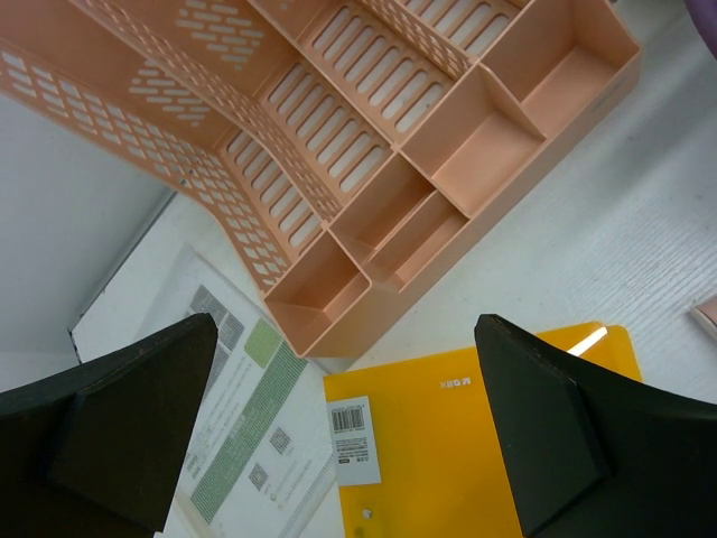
Prompt: Depth reading at the spot at pixel (113,476) in millimetres? A rough figure will do.
Response: 90 mm.

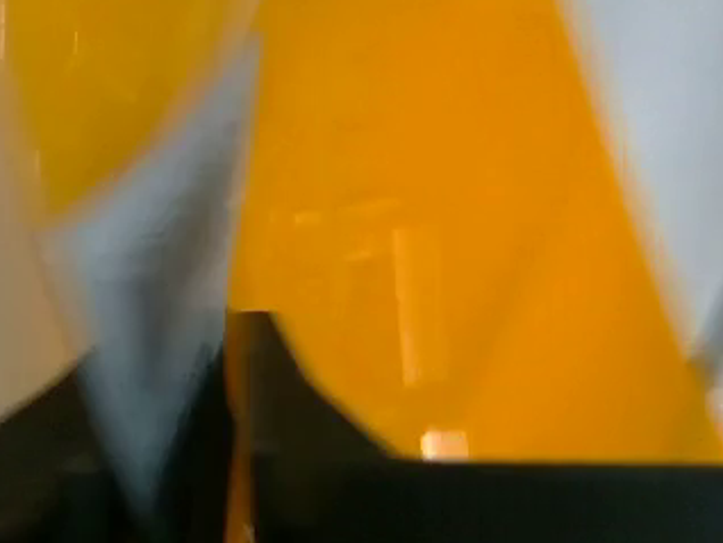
Prompt: Depth reading at the spot at pixel (89,455) in millimetres? A rough figure will do.
Response: 84 mm.

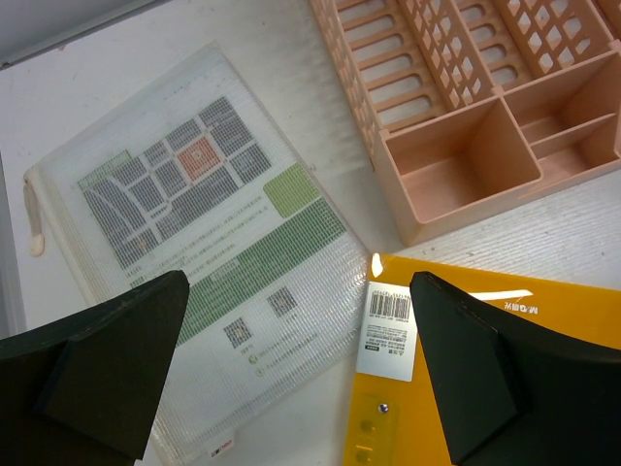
Prompt: Depth reading at the spot at pixel (225,397) in millimetres? A rough figure will do.
Response: 310 mm.

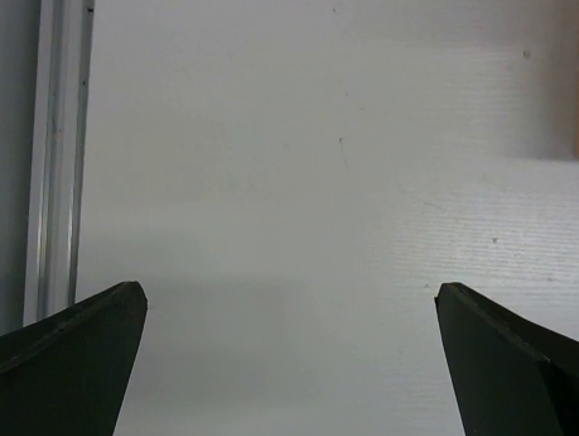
Prompt: Depth reading at the spot at pixel (561,94) in millimetres? A rough figure will do.
Response: 326 mm.

